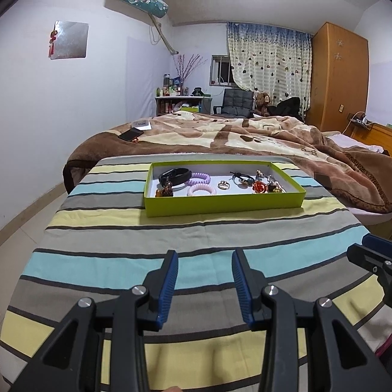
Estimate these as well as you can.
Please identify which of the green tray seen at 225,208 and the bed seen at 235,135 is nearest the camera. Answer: green tray
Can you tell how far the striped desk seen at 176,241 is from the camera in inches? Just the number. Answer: 9.1
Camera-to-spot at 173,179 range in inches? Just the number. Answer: 13.4
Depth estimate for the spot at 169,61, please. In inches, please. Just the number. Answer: 94.8
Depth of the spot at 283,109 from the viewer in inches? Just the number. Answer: 83.9
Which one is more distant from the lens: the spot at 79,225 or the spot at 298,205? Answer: spot at 298,205
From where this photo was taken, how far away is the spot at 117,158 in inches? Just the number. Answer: 19.6
